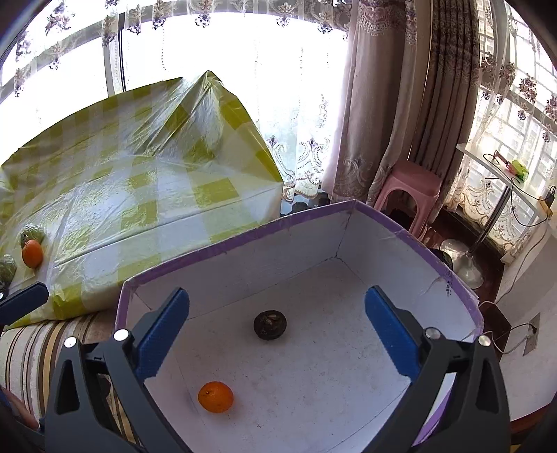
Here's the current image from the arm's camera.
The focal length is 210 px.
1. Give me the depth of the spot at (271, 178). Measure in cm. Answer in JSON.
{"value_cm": 29.6}
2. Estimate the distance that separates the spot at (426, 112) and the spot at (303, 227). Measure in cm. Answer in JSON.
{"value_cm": 135.0}
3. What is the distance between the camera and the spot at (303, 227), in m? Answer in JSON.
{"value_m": 0.258}
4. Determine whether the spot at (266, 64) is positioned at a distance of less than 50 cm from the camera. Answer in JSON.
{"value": false}
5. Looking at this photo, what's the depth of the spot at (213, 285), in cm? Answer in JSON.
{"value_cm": 23.8}
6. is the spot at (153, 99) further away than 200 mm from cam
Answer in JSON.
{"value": true}
